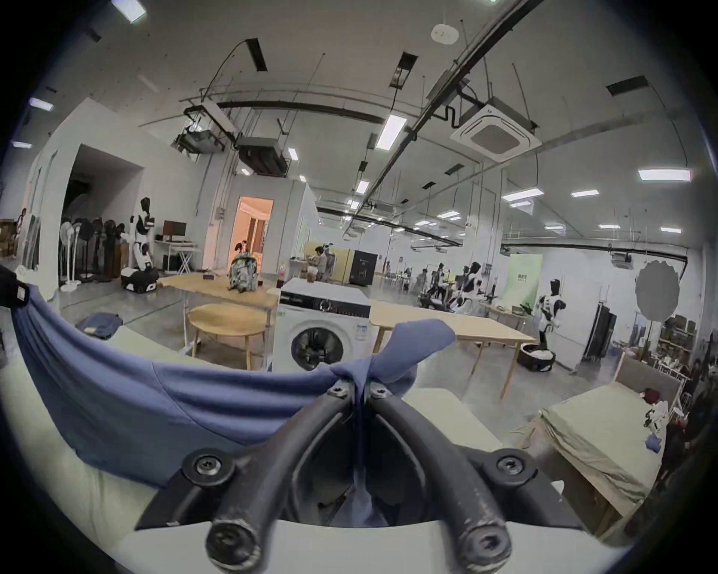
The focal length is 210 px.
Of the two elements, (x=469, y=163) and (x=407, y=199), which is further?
(x=407, y=199)

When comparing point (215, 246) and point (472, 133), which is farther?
point (215, 246)

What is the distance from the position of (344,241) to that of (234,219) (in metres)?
4.008

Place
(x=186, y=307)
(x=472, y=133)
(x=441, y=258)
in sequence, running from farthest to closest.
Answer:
(x=441, y=258)
(x=472, y=133)
(x=186, y=307)

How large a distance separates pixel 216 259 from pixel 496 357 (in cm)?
735.2

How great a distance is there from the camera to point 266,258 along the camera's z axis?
5.743 m

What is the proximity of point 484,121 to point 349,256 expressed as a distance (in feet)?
20.347

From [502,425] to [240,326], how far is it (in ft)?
7.921

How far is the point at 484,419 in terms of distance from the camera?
146.5cm

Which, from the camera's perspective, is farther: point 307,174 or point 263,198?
point 307,174

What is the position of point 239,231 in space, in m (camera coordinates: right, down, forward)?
(-3.851, -1.787, 6.006)

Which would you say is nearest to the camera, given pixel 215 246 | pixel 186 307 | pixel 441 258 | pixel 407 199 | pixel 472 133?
pixel 186 307

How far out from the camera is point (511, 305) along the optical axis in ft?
13.355

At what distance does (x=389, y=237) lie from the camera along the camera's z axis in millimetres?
7699

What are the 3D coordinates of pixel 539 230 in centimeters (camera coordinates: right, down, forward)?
(745.5, -233.0, 652.6)

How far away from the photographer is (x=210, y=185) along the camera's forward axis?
449.2 centimetres

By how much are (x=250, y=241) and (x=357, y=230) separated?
388.1 cm

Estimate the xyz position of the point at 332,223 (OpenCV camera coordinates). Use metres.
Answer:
(-1.005, -2.443, 7.871)

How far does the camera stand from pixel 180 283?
1.190 m

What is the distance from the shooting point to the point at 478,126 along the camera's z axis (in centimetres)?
203.1

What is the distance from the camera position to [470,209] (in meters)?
6.161

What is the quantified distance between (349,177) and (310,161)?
1.767 metres

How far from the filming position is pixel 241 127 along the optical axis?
13.256 feet
